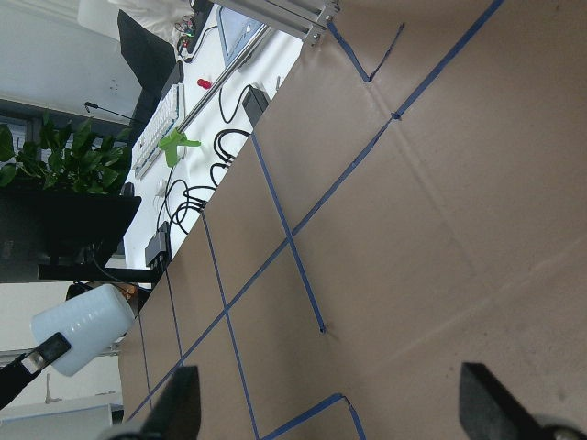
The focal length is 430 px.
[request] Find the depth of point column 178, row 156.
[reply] 1.246 m from the camera.
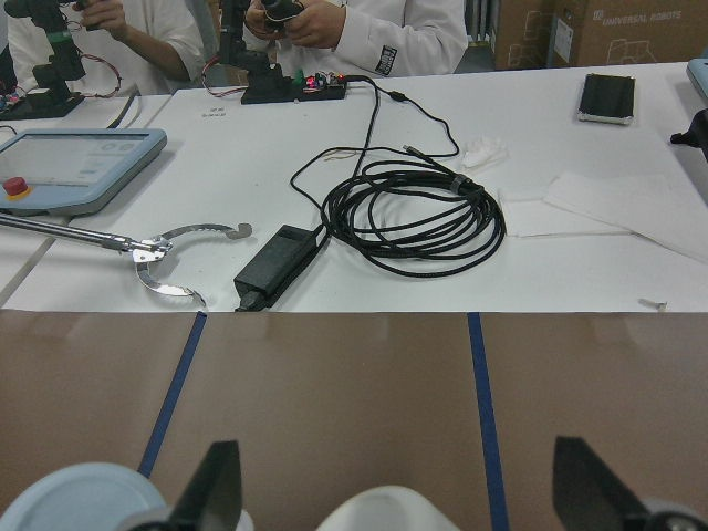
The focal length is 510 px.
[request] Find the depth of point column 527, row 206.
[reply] 0.657 m from the camera.
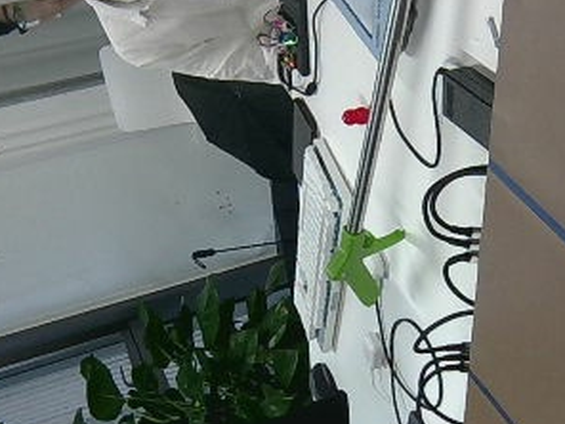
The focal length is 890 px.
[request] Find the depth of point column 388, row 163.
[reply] 1.094 m from the camera.
